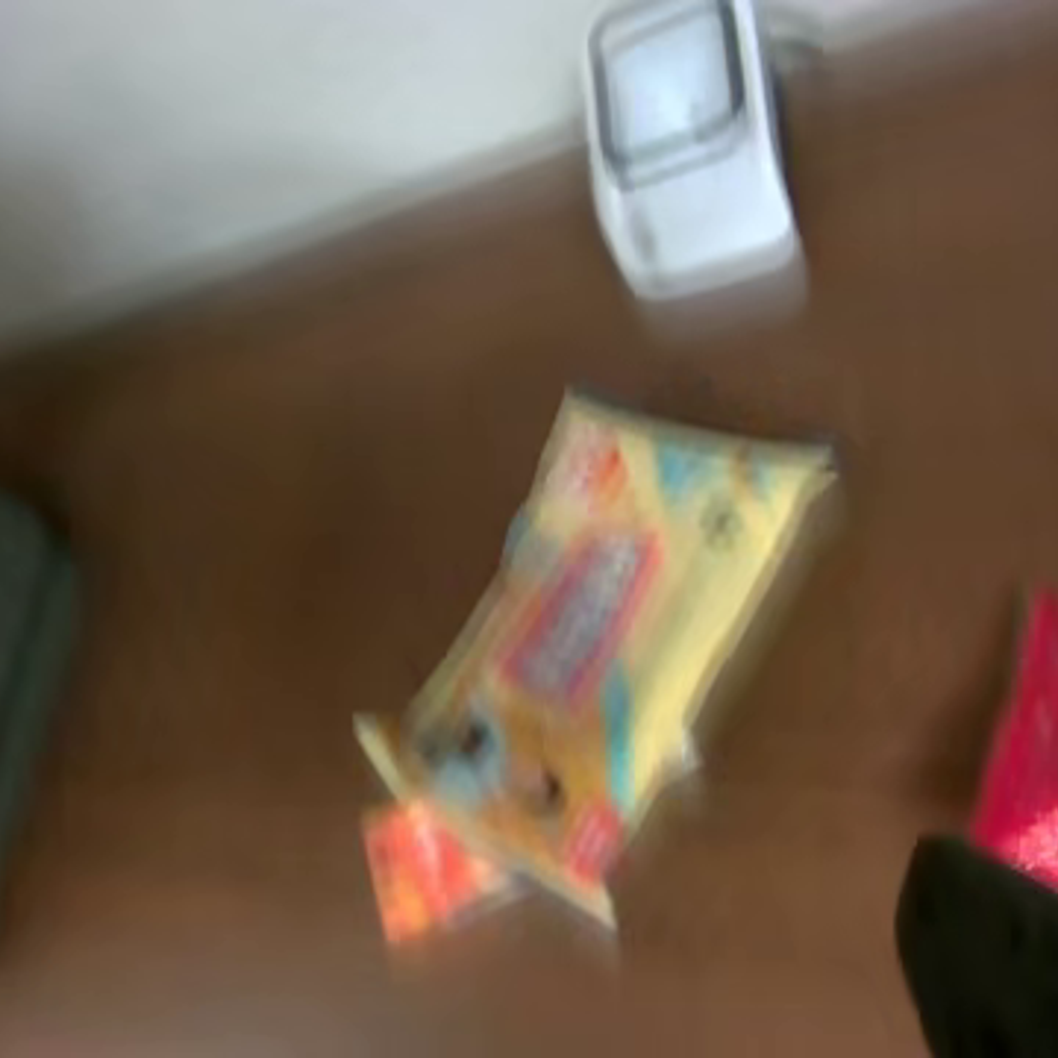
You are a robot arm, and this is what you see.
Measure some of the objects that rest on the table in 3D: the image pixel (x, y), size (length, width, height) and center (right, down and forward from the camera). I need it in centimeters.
yellow snack packet: [642, 551], [22.5, 16.1, 5.5], [2.5, 3.8, 44.8] cm

